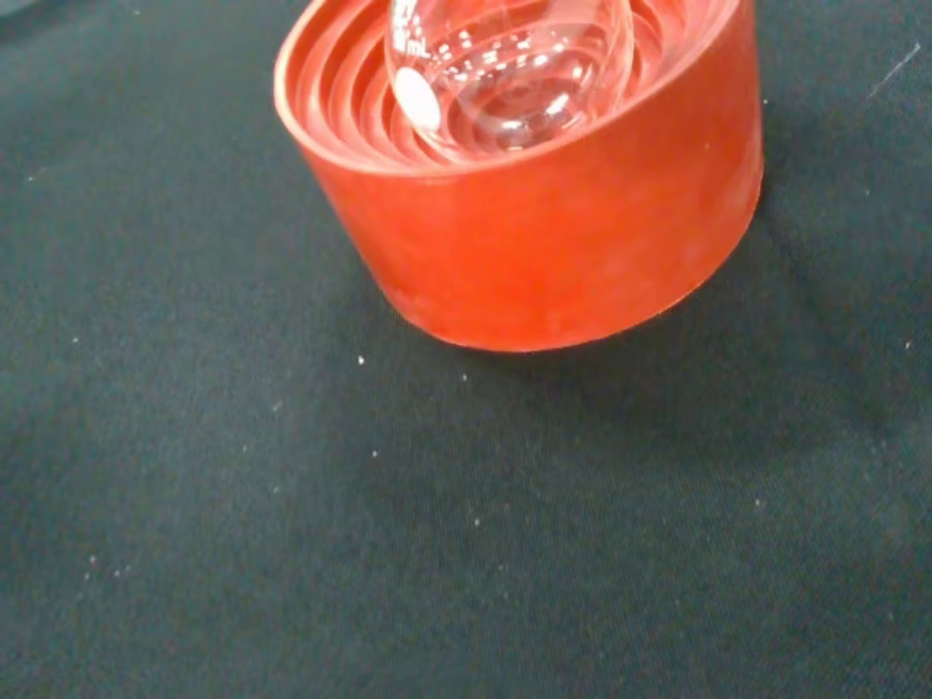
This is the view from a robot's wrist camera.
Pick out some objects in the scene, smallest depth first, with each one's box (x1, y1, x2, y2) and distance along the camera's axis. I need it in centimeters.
- red flask stand: [275, 0, 763, 351], 15.7 cm
- clear glass flask: [386, 0, 635, 160], 16.9 cm

